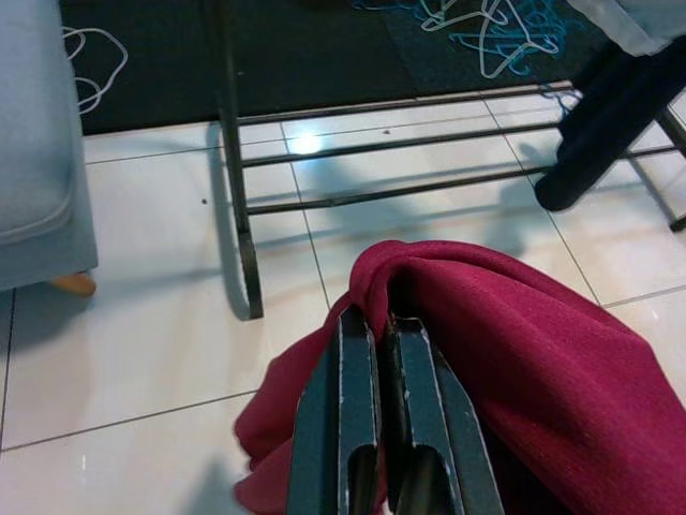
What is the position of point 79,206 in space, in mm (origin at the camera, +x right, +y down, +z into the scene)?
(-366, -66, 590)

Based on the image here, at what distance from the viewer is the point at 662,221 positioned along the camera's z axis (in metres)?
1.017

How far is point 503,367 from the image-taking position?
0.274ft

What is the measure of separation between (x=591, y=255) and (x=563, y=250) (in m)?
0.065

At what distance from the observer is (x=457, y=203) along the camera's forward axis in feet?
3.142

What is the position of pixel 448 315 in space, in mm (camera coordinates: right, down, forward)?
(22, 13, 92)

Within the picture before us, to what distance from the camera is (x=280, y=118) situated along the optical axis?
0.989 metres

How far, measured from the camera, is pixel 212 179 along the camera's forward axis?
0.906 metres

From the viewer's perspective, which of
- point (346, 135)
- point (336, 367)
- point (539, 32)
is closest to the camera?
point (336, 367)

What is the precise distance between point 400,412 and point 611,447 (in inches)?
1.43

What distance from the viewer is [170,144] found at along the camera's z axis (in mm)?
937

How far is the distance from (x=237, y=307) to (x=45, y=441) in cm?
34.2

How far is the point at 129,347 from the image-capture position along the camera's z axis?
2.376ft

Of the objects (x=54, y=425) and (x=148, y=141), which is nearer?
(x=54, y=425)

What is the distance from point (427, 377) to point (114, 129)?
40.90 inches

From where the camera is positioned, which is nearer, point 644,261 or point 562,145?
point 562,145

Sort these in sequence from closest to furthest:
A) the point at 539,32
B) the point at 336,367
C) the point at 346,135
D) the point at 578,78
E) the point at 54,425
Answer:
1. the point at 336,367
2. the point at 54,425
3. the point at 578,78
4. the point at 346,135
5. the point at 539,32

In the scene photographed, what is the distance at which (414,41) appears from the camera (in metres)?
1.202

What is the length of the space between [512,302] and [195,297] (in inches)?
29.61

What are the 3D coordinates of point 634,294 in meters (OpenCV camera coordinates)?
(0.605, 0.084, 0.902)

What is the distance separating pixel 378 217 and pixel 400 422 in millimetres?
850

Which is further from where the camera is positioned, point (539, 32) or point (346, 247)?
point (539, 32)

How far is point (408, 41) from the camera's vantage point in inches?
47.19
